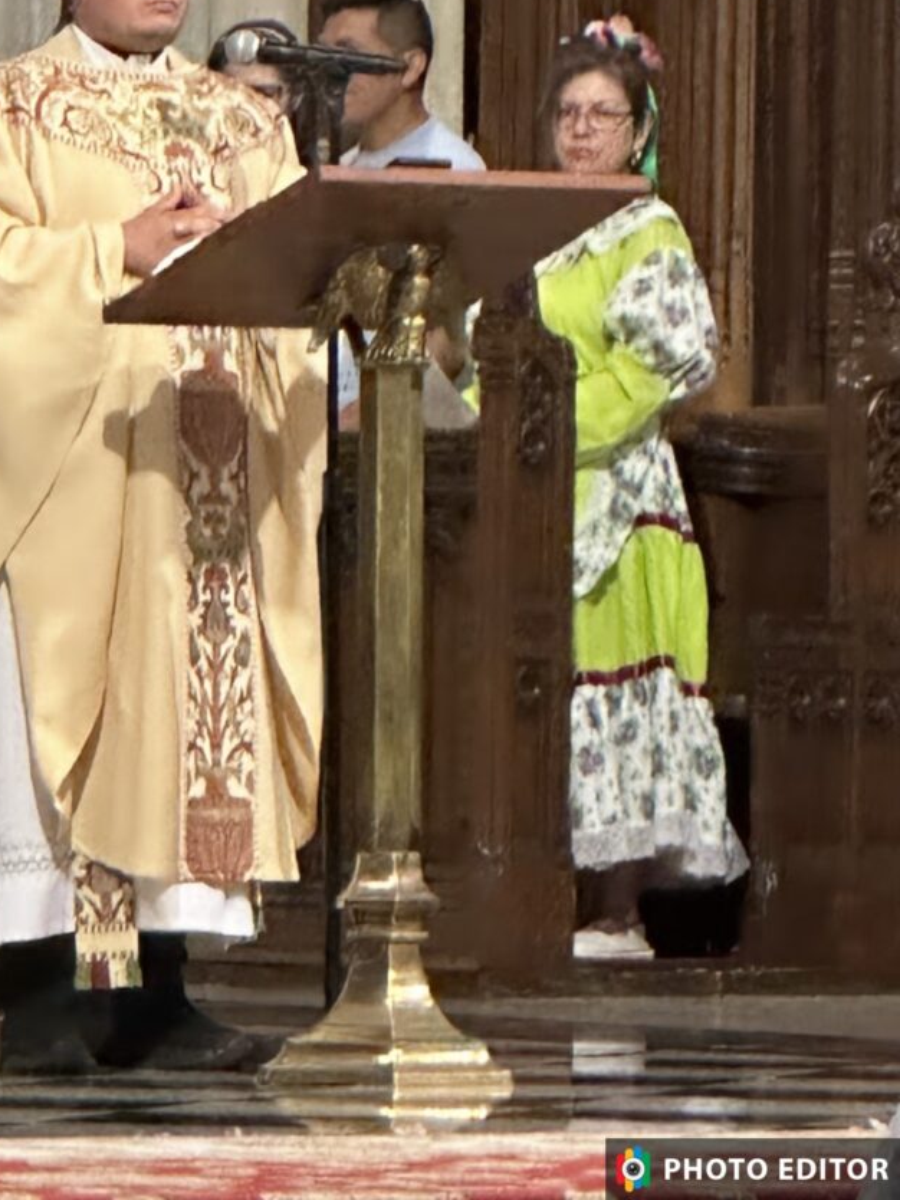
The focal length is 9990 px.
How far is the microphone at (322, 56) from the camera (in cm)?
1433.6
